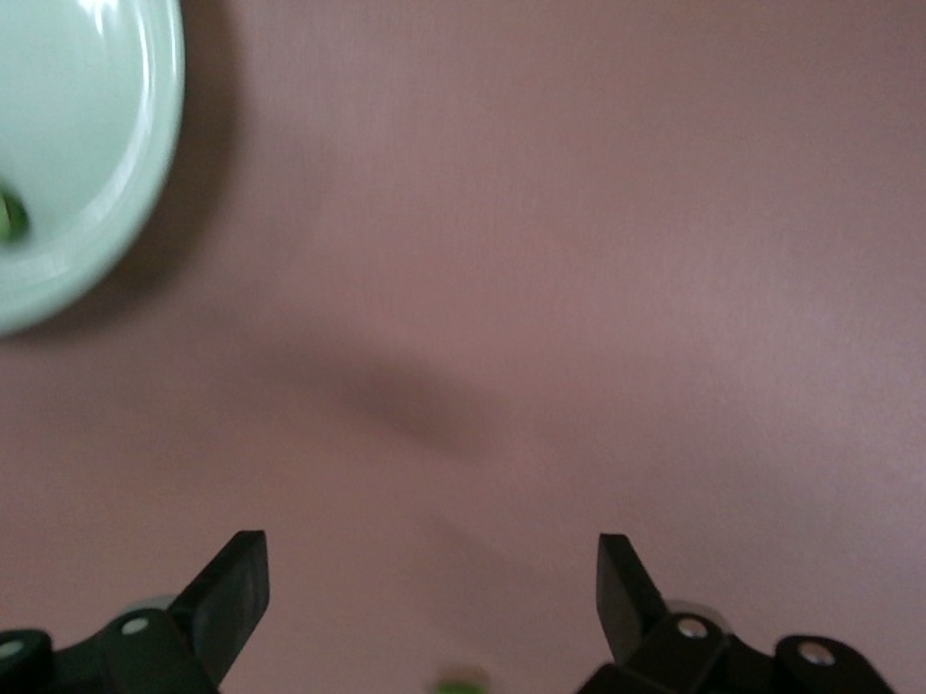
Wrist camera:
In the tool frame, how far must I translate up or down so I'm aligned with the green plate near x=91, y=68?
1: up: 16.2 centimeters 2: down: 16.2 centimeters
1
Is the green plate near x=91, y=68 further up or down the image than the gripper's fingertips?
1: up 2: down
1
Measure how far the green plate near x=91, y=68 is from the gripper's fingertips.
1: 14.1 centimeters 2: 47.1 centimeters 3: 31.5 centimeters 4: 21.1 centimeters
4
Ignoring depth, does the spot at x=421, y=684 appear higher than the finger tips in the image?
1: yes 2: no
2
